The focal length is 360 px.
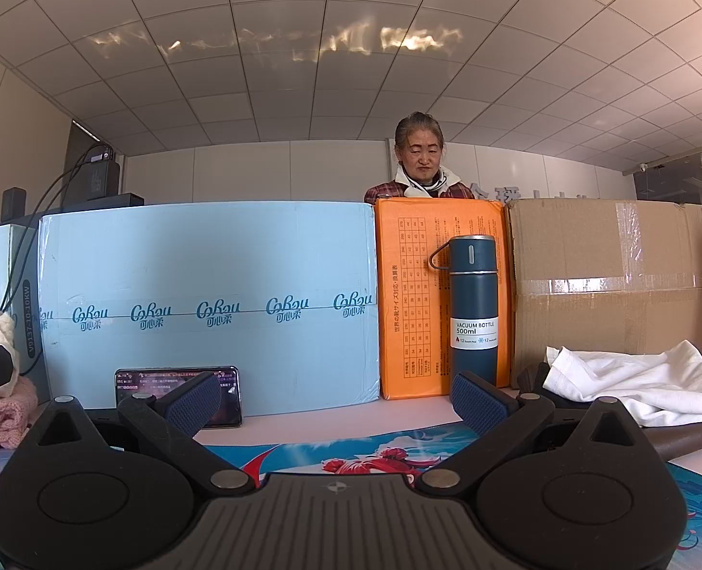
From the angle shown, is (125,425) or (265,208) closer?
(125,425)

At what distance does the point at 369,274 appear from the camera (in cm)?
48.7

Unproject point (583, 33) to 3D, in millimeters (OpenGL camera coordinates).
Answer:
(1733, 1841, -1728)

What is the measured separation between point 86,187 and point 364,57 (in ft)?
8.656

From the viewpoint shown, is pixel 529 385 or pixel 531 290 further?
pixel 531 290

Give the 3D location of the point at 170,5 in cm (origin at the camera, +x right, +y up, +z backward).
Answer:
(-108.8, 174.7, -150.2)

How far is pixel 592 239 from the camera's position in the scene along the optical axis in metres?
0.447

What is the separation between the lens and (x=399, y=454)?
31.7 cm

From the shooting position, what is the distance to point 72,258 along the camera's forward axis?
35.9cm

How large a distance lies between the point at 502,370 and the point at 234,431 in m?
0.380

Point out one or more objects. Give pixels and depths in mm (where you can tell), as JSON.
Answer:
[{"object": "orange box", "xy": [438, 301], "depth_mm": 500}, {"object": "dark brown garment", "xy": [684, 438]}, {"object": "crumpled white cloth", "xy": [636, 382]}, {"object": "person", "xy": [419, 166], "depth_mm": 1030}, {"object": "blue vacuum bottle", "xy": [473, 315], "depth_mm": 436}, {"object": "brown carton", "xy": [607, 286], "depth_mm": 438}]

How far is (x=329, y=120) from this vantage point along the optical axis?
3.554 m

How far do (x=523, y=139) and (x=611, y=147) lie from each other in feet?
4.522

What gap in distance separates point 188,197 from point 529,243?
13.586 feet

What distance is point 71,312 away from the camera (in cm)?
35.7

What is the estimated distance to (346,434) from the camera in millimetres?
373

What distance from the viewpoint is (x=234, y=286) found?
428 mm

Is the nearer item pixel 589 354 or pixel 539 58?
pixel 589 354
